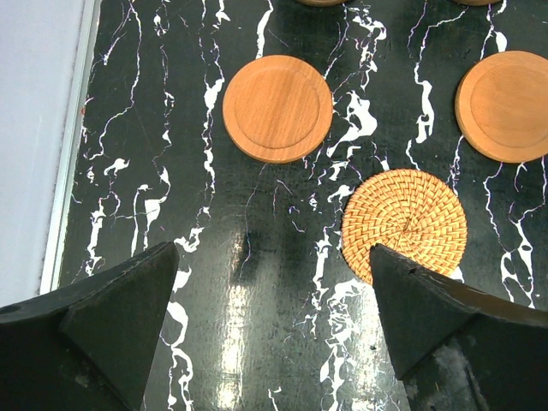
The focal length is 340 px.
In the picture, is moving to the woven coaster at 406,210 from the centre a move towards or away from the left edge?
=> Away from.
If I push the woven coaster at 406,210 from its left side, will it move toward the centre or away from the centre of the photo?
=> Away from the centre.
